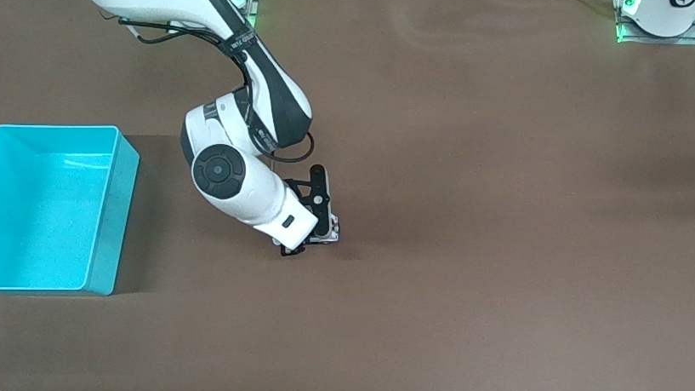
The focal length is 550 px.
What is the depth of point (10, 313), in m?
1.050
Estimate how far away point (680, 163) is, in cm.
114.9
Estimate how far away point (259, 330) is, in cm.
103.8
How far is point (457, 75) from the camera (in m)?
1.210
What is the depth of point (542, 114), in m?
1.187
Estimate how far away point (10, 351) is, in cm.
102.9
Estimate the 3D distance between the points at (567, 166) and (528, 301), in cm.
29.7
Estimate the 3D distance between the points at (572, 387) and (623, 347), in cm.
12.2
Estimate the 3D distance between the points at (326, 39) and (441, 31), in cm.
26.1
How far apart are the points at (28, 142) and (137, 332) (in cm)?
46.2
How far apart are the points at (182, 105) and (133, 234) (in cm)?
29.6
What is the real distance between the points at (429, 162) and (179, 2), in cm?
58.4
